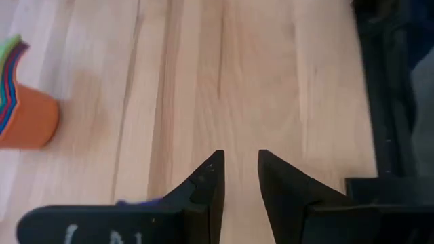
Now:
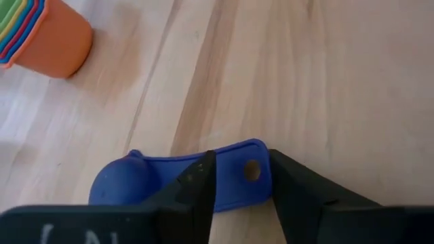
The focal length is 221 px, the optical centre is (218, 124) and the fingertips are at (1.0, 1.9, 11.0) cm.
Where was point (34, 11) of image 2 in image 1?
[8, 106]
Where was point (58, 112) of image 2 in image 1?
[38, 179]
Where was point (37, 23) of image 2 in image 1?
[12, 115]
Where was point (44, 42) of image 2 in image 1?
[19, 127]
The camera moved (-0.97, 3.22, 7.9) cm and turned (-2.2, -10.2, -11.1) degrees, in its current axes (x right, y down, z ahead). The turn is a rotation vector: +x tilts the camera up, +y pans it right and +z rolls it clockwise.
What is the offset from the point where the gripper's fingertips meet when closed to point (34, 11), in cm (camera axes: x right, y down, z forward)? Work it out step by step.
Match in image 1: (8, 106)
Lens distortion: small
With the camera's turn undone = (8, 106) rotated by (2.2, 10.2, 11.1) degrees = (78, 69)
Shift in y = 69 − 11 = 58 px
Pixels from centre = 69 − 124 = -55 px
Depth = (focal length × move down − pixels from centre × move ahead) ÷ shift = (221 × 3.22 − (-55) × 7.9) ÷ 58 = (711.62 − (-434.5)) ÷ 58 = 1146.12 ÷ 58 = 19.8 cm
Right of the camera ≈ -16.7 cm
Down from the camera ≈ -10.3 cm
From the fingertips = (right, down, depth) − fingertips = (-16.7, -10.3, 19.8) − (1.0, 1.9, 11.0) = (-17.7, -12.2, 8.8) cm
Would closing now pinch that exact spot? no
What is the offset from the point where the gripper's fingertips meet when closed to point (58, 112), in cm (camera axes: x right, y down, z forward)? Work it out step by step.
Match in image 1: (38, 179)
Lens distortion: small
With the camera's turn undone = (38, 179) rotated by (2.2, 10.2, 11.1) degrees = (91, 137)
Shift in x = 91 − 58 = 33 px
Pixels from centre = 91 − 218 = -127 px
Depth = (focal length × move right − pixels from centre × move ahead) ÷ shift = (221 × (-0.97) − (-127) × 7.9) ÷ 33 = (-214.37 − (-1003.3)) ÷ 33 = 788.93 ÷ 33 = 23.9 cm
Right of the camera ≈ -17.6 cm
Down from the camera ≈ -1.2 cm
From the fingertips = (right, down, depth) − fingertips = (-17.6, -1.2, 23.9) − (1.0, 1.9, 11.0) = (-18.6, -3.1, 12.9) cm
Would closing now pinch that exact spot? no
